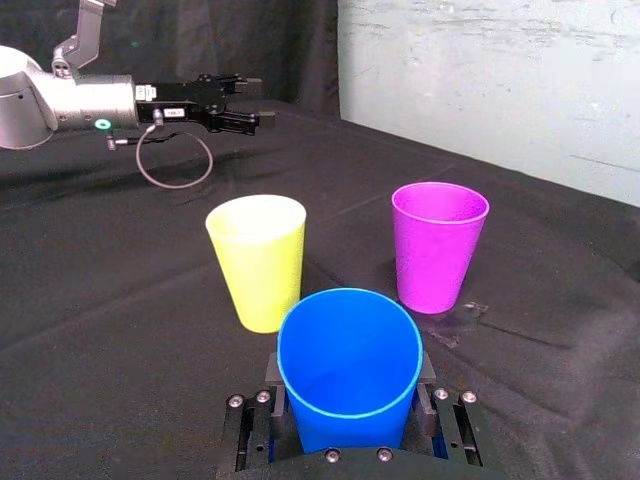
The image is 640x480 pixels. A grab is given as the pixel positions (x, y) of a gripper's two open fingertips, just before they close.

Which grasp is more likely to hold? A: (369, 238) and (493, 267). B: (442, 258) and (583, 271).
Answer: A

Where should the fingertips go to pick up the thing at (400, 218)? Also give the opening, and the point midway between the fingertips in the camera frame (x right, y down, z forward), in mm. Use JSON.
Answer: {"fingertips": [[375, 230], [497, 246]], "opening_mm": 85, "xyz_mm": [79, -6, 282]}

